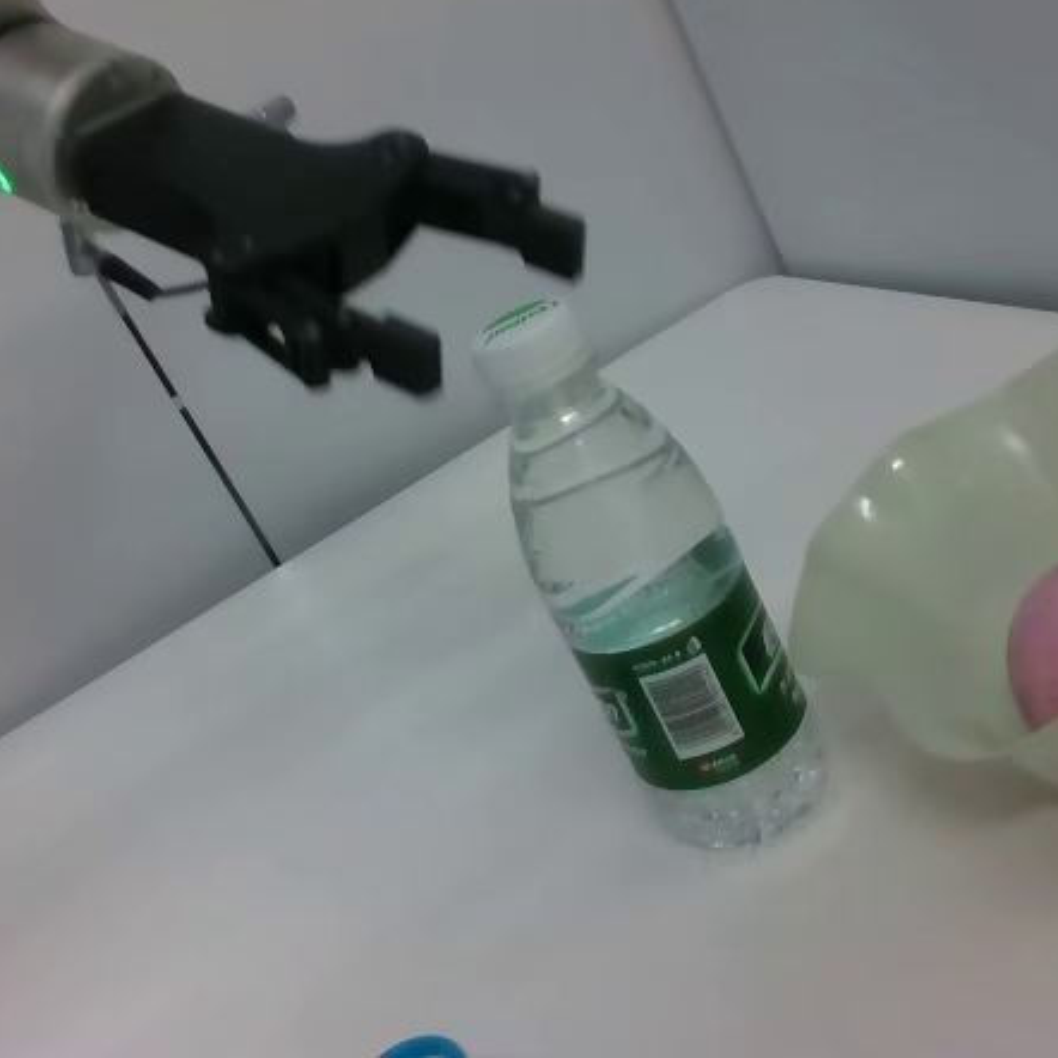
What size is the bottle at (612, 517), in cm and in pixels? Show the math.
Actual size ≈ 18.1 cm
Opposite edges: (504, 313), (779, 834)
Size in pixels = √((779 - 504)² + (834 - 313)²) = 589 px
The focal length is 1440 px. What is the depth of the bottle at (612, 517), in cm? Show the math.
Distance = focal length × actual size / size in pixels = 1440 × 18.1 / 589 = 44.3 cm
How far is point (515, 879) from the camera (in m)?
0.49
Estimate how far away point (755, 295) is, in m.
0.89
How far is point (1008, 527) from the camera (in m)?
0.49
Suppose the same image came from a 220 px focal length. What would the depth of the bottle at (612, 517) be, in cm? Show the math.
Distance = focal length × actual size / size in pixels = 220 × 18.1 / 589 = 6.8 cm
